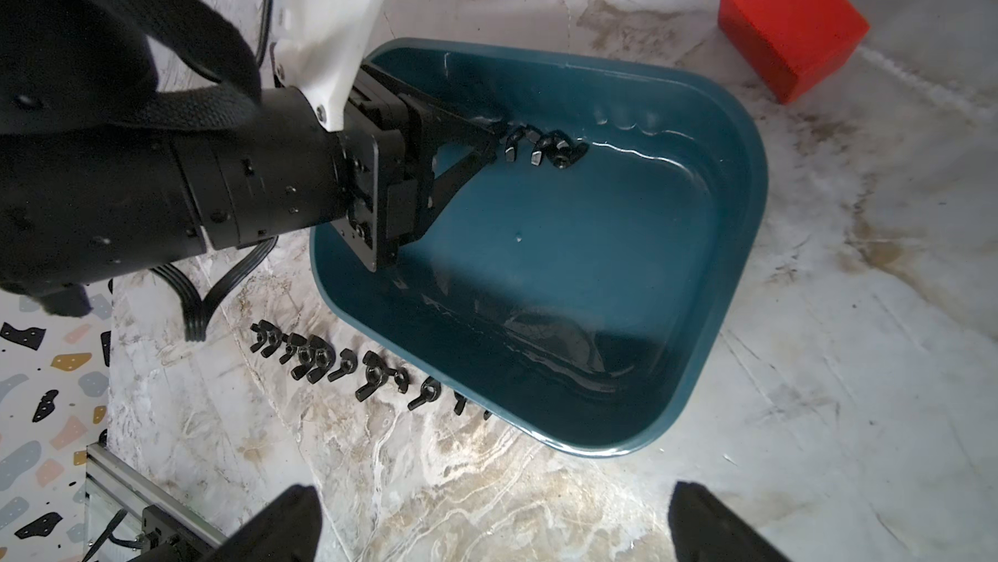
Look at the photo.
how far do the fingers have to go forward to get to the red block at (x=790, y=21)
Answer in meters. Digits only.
0.137
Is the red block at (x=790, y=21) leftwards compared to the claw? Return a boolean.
false
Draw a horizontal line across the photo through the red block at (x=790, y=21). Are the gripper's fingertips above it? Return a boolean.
false
